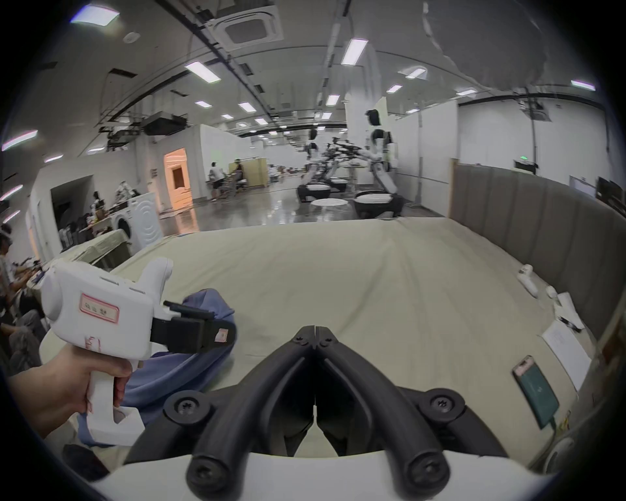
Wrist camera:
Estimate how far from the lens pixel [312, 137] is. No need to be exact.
343 cm
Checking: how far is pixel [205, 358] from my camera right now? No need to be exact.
21 cm
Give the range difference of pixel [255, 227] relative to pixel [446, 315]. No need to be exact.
68 cm
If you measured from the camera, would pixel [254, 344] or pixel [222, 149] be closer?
pixel [254, 344]
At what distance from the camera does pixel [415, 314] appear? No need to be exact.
34 cm
